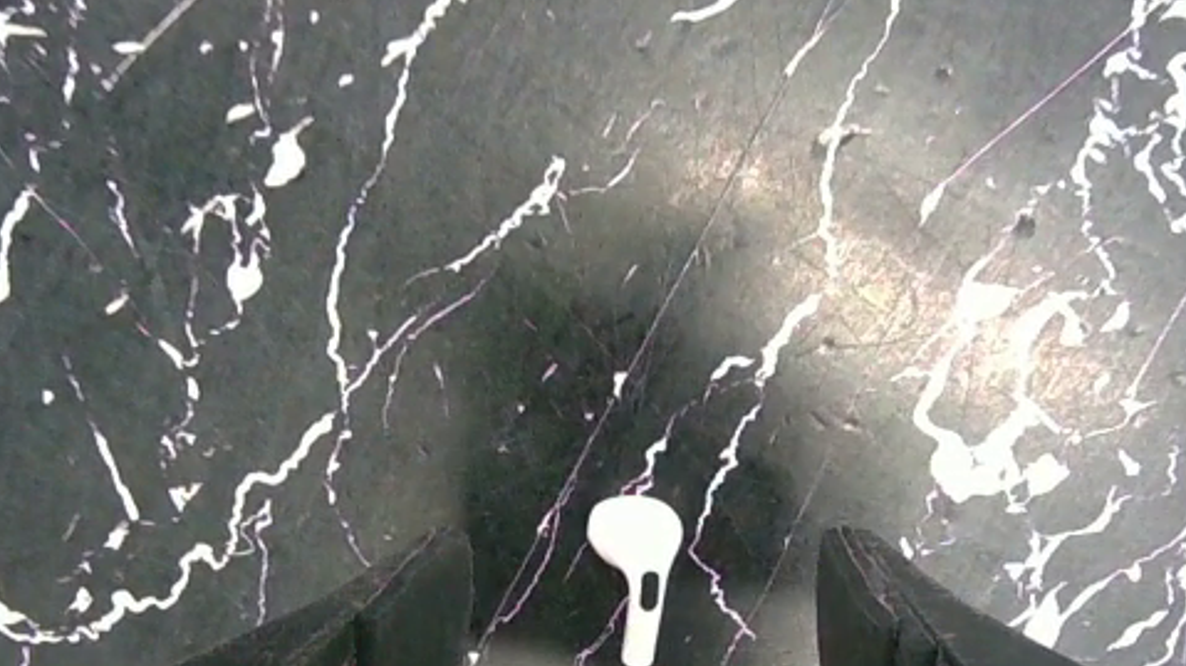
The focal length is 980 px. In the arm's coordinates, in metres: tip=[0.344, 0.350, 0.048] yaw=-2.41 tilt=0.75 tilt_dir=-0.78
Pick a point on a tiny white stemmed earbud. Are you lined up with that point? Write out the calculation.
Tiny white stemmed earbud: pixel (635, 568)
Where the gripper would land if lowered straight down: (654, 505)
Offset right in the image ≈ -0.003 m
Offset up in the image ≈ -0.012 m
Image right, in the arm's axes = (cos(yaw), sin(yaw)) = (cos(-2.41), sin(-2.41)) = (-0.744, -0.668)
Image up, in the arm's axes = (-sin(yaw), cos(yaw)) = (0.668, -0.744)
Move = offset right · image right + offset up · image up = -0.003 · (-0.744, -0.668) + (-0.012) · (0.668, -0.744) = (-0.006, 0.011) m
New position = tip + move = (0.344, 0.350) + (-0.006, 0.011) = (0.338, 0.361) m
Distance to move = √((-0.006)² + 0.011²) = 0.013 m
Lined up (within 0.02 m)? 0.013 < 0.02, so yes
